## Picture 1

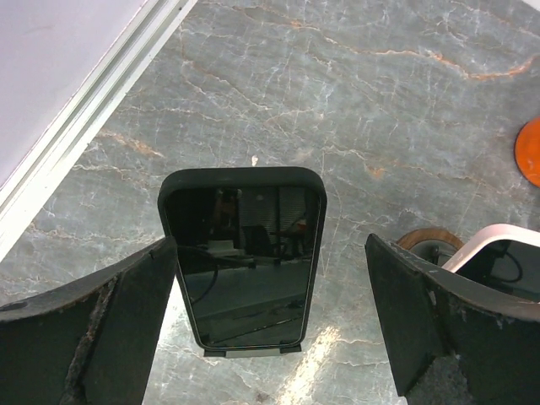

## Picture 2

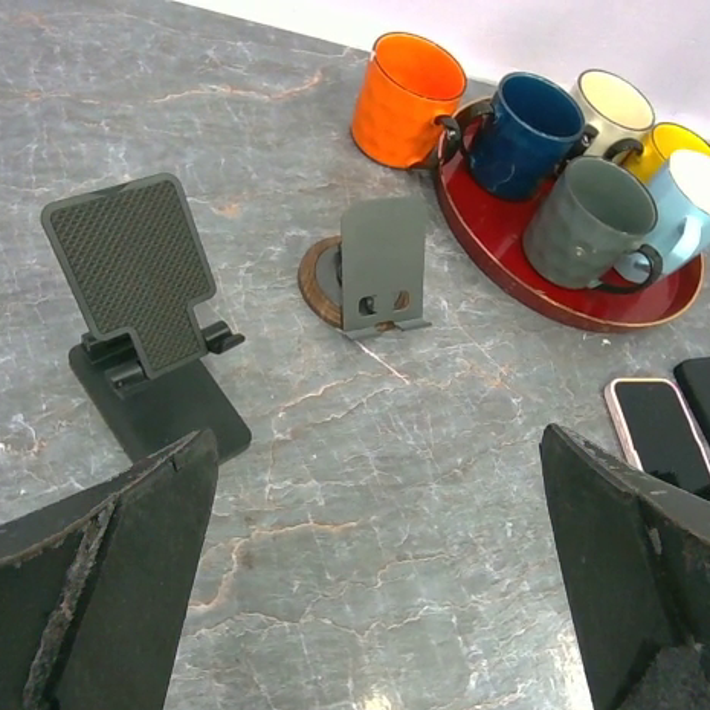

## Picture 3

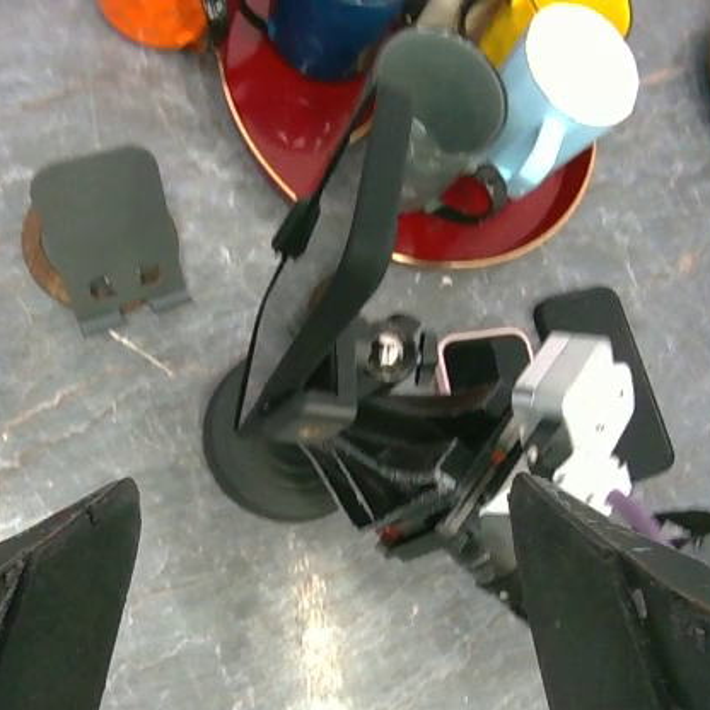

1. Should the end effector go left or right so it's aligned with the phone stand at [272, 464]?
Left!
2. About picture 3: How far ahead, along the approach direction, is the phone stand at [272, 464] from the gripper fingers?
Close to 15.6 cm.
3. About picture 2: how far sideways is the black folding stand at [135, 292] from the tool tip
12.3 cm to the left, approximately.
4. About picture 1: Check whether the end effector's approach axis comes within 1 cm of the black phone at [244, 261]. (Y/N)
N.
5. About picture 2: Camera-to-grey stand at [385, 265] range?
About 43.5 cm.
